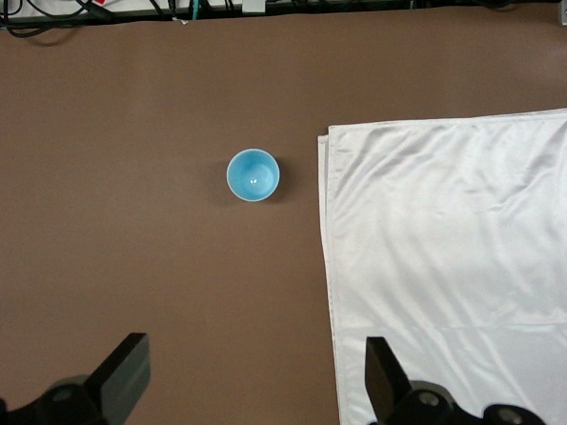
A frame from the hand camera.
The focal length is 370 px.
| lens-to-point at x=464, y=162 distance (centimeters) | 60.8 |
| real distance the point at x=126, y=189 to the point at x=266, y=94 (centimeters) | 28.6 |
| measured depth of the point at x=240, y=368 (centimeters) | 61.9 |
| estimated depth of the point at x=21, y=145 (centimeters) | 62.8 |
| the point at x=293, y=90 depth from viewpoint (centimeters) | 61.8 |
